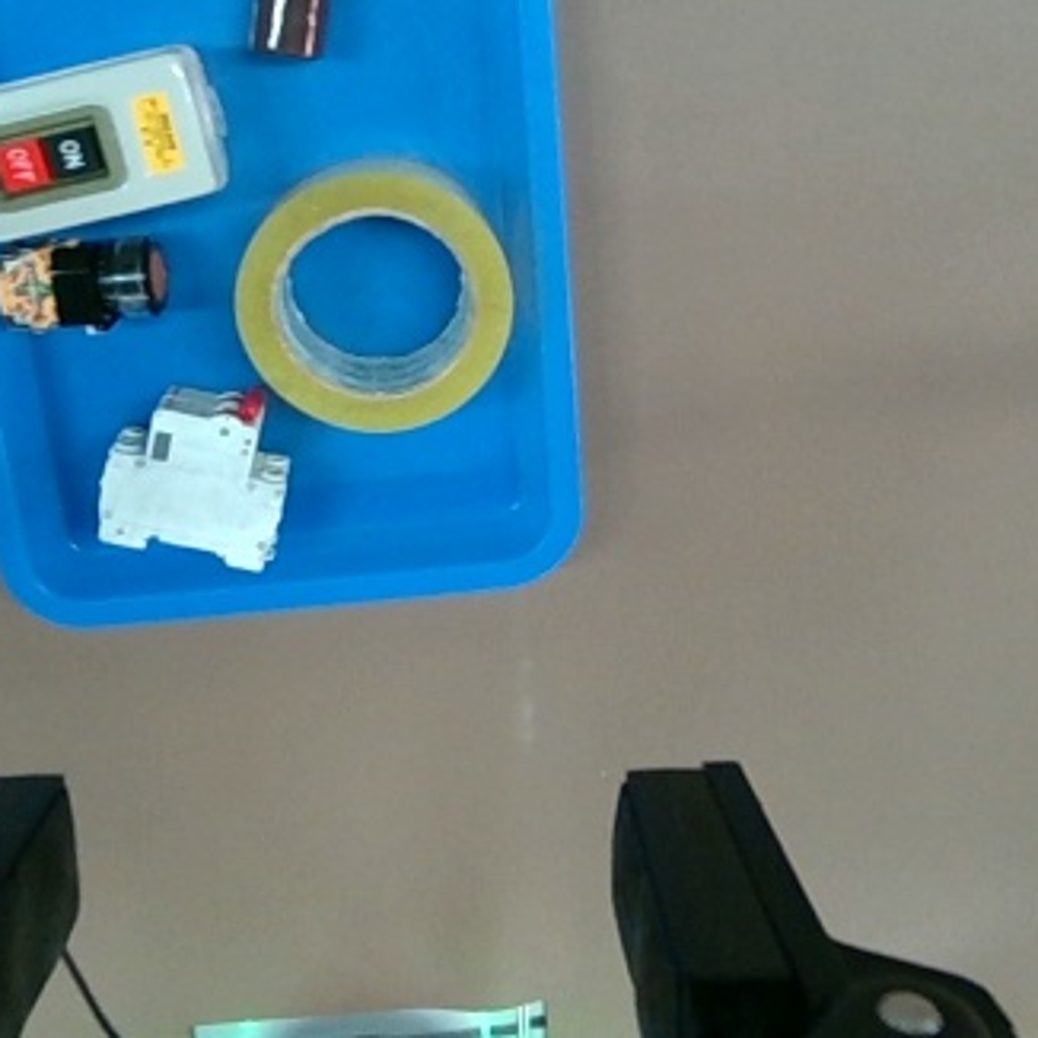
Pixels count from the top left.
- Please state which is bigger in real life, the dark little block located at (297, 1) or the white breaker.
- The white breaker
- Up or down in the image: which way must the tape move to reach the dark little block located at (297, 1)?
- Up
- Answer right or left: where is the grey switch box located at (81, 144) relative to the dark little block located at (297, 1) in the photo?
- Left
- If the robot picked up the tape, which horizontal direction would it need to carry it to reach the grey switch box located at (81, 144)?
- Left
- Given the location of the white breaker located at (195, 488), what camera-frame translation (left/right, up/down, forward/back) would bring the grey switch box located at (81, 144) to it?
- 0.033 metres to the right, 0.138 metres down, 0.062 metres forward
